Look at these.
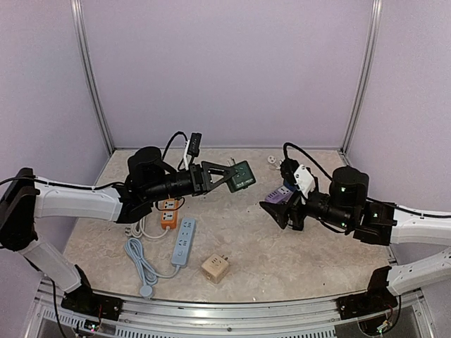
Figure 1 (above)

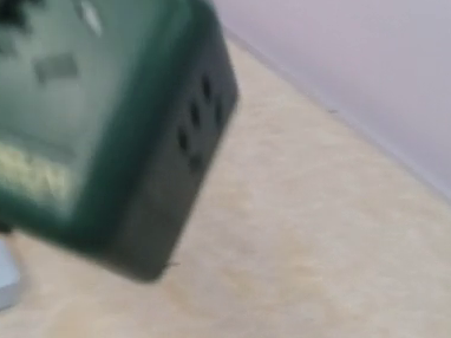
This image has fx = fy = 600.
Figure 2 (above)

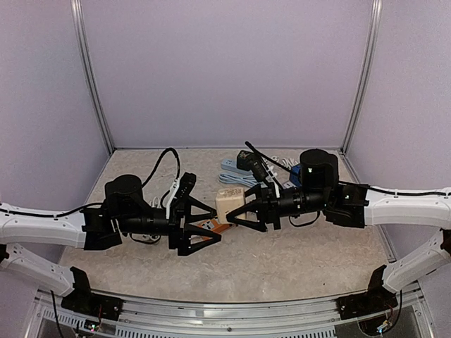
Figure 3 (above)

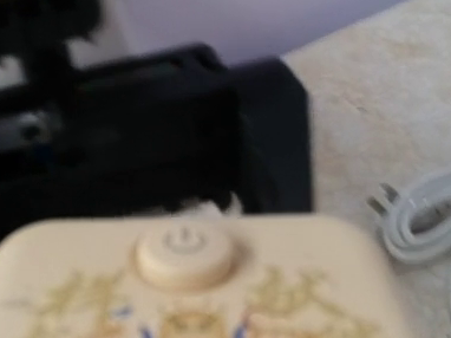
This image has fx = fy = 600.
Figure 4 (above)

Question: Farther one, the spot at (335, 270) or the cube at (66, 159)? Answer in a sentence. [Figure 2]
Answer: Between the cube at (66, 159) and the spot at (335, 270), the one that lies farther from the camera is the spot at (335, 270).

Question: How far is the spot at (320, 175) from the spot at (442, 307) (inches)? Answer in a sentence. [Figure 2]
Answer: The 3D distance between the spot at (320, 175) and the spot at (442, 307) comes to 7.0 inches.

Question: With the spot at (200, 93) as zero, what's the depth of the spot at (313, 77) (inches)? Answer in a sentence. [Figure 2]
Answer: The depth of the spot at (313, 77) exceeds that of the spot at (200, 93) by 25.1 inches.

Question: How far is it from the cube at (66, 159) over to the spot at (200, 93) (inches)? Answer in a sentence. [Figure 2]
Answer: The straight-line distance between the cube at (66, 159) and the spot at (200, 93) is 1.3 inches.

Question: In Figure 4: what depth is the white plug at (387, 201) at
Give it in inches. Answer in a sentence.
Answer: The white plug at (387, 201) appears at a camera distance of 17.1 inches.

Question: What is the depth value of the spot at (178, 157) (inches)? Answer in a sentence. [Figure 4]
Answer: The picture puts the spot at (178, 157) at a depth of 6.7 inches.

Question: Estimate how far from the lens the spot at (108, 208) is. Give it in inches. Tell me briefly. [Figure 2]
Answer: The depth at the spot at (108, 208) is 4.0 inches.

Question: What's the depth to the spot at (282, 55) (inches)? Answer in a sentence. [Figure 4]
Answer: Relative to the camera, the spot at (282, 55) sits at a depth of 29.1 inches.

